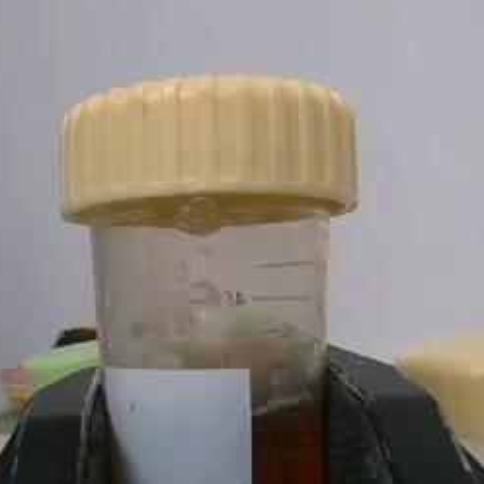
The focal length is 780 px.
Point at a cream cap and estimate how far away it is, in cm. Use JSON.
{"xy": [266, 137], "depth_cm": 7.2}
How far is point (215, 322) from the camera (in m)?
0.08
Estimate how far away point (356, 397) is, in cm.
7.7
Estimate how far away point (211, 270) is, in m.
0.08
